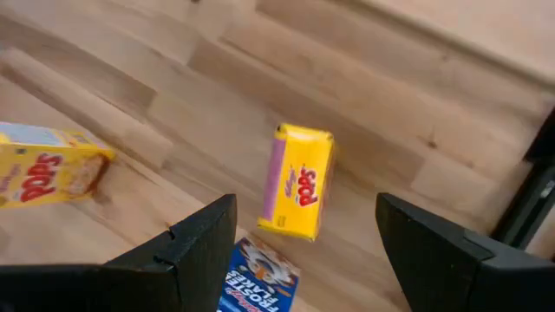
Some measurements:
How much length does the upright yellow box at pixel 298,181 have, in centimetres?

7.3

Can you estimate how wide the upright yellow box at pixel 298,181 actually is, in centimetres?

3.9

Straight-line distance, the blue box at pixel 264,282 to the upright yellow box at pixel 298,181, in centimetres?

11.5

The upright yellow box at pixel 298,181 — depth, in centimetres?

18.4

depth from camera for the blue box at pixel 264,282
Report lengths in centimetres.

24.6

